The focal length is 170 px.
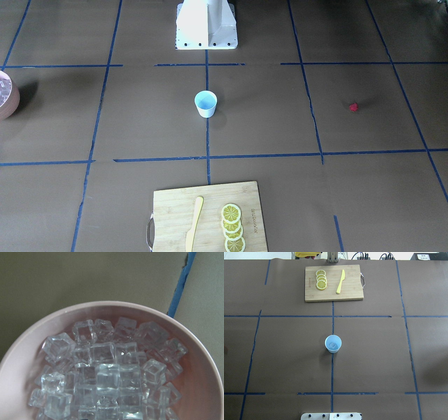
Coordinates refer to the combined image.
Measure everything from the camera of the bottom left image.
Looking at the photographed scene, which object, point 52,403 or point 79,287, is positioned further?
point 79,287

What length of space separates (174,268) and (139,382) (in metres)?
0.153

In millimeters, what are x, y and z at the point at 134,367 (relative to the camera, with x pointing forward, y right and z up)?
(174, 23, -33)

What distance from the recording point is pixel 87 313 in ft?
0.498

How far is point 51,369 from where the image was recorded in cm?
18.4

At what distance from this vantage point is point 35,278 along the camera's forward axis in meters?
0.220

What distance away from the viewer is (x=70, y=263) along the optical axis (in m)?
0.217

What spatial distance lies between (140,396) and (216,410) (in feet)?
0.229

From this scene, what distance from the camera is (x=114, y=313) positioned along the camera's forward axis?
0.165 meters

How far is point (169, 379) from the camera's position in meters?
0.185

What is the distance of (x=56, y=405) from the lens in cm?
17.5

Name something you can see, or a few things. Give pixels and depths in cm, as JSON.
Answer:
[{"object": "pinkish bowl", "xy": [18, 369], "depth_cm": 15.9}]

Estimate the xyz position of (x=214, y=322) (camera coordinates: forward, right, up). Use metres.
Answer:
(0.230, 0.142, 0.018)

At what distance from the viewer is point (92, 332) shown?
17.9 centimetres

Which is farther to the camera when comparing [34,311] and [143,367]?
[34,311]

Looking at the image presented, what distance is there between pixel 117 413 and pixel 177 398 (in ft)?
0.240

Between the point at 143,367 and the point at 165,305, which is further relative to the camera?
the point at 165,305

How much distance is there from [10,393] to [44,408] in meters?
0.041
